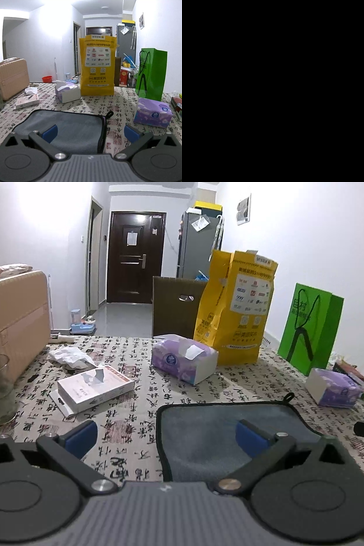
what is the distance from camera to the green gift bag near (x=311, y=326) minus the distance to the tall yellow paper bag near (x=237, y=311)
No need to be exact.
Answer: 8 cm
i need the depth for pixel (x=27, y=390)
No need to be exact.
Answer: 37 cm
depth from camera for the beige hard suitcase near (x=1, y=323)
No need to be exact.
Answer: 30 cm
Give me the range from the camera to the white flat box near (x=93, y=388). No need to be exact.
Answer: 38 cm
Give me the range from the camera to the opened purple tissue pack near (x=184, y=361). No need to be exact.
Answer: 46 cm
